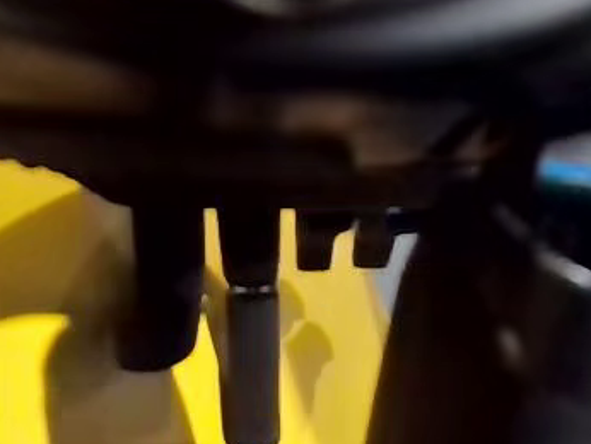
Query: Depth of the spot at 229,354 from the viewer?
Result: 12.2 cm
Query: Please report the distance between the lens and the spot at 108,350.
Result: 12.2 cm
Query: Check whether the distance from the camera to the spot at 117,284 exceeds 21 cm. Return a boolean.
Result: false
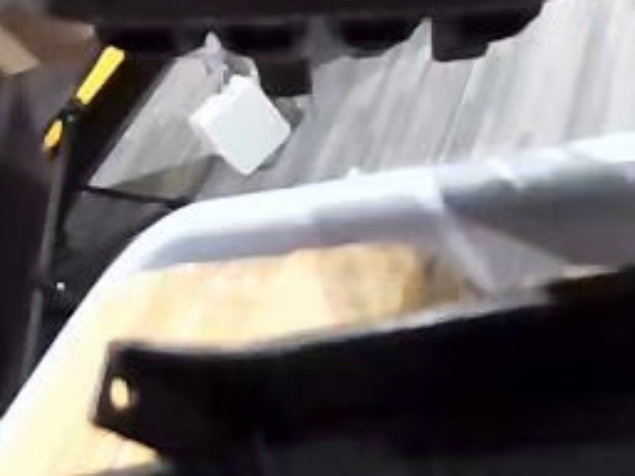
Query: Depth of the spot at 174,442 from the viewer?
Result: 14.5 cm
Query: Please report the distance between the lens and the spot at 452,40.
Result: 10.9 cm
Query: Check whether the distance from the camera to the spot at 1,348 exceeds 12 cm. Return a boolean.
Result: false
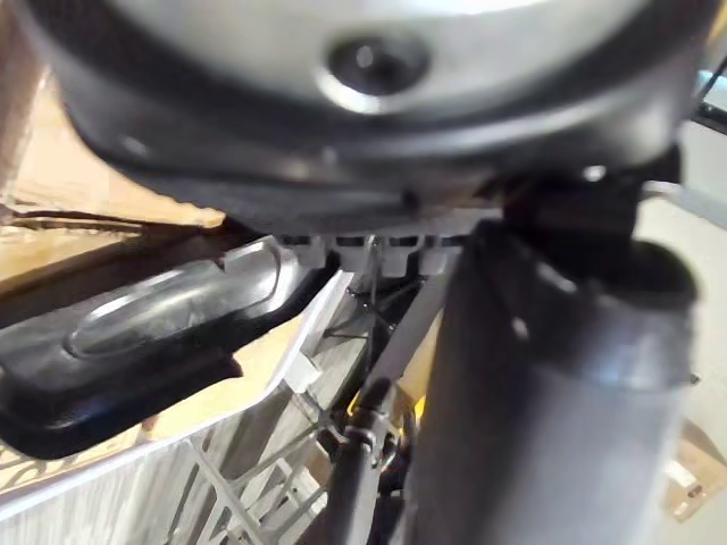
Query: Depth of the spot at 354,263 from the viewer?
Result: 11.9 cm
Query: Please report the distance between the lens and the spot at 30,274.
Result: 21.6 cm
Query: Check whether the distance from the camera to the spot at 81,429 exceeds 10 cm. Return a boolean.
Result: true
